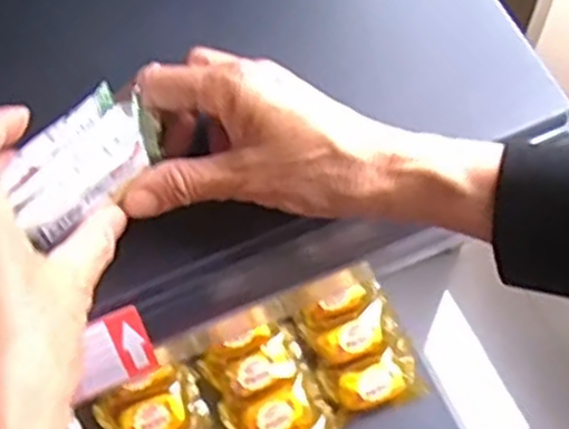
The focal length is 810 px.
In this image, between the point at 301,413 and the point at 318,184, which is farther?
the point at 301,413

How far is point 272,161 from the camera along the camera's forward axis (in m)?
0.364

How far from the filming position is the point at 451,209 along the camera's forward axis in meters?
0.359

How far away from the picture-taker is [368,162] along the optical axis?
36.3 cm

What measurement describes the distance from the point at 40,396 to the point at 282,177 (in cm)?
14.0

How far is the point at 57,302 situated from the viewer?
317 mm

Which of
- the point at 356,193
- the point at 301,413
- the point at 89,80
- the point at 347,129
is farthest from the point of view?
the point at 301,413

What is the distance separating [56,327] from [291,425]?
24.52 inches

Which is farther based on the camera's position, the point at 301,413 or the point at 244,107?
the point at 301,413

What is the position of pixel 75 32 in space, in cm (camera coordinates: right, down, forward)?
(-14.1, -12.2, 54.4)

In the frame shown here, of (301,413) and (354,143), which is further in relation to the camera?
(301,413)

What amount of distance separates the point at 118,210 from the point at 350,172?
0.368 feet

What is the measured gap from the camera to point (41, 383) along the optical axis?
0.973ft

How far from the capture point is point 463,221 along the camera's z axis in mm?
360

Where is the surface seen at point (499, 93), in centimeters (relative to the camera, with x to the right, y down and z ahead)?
(12.9, -7.3, 48.6)

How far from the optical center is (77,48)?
0.550m

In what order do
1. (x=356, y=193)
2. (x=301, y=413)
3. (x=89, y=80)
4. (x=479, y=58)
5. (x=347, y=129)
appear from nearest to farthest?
(x=356, y=193) → (x=347, y=129) → (x=479, y=58) → (x=89, y=80) → (x=301, y=413)

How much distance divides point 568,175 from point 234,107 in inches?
5.90

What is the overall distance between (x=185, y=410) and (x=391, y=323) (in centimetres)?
26.0

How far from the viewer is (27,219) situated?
34.5 centimetres

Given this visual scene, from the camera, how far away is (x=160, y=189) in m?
0.384

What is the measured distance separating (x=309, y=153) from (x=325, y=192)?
0.062 ft

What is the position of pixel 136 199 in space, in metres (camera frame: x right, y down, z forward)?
(-0.071, -0.007, 0.386)
